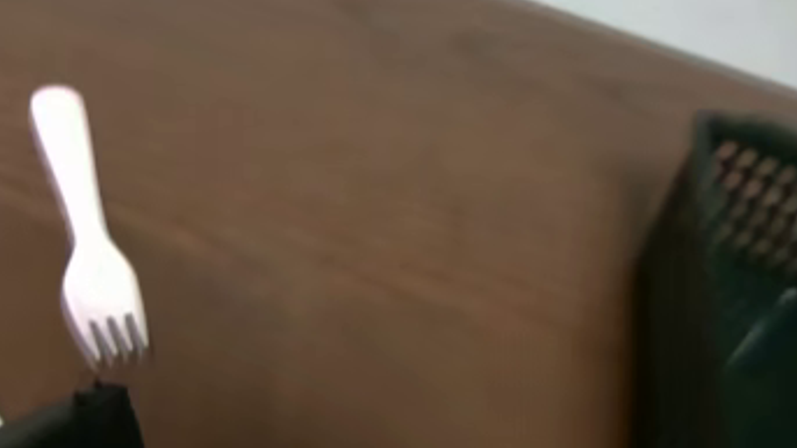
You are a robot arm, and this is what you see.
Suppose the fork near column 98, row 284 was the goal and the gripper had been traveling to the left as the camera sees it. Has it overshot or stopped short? stopped short
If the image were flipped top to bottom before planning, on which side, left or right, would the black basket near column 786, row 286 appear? right
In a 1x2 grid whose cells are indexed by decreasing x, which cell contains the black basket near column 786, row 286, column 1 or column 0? column 0
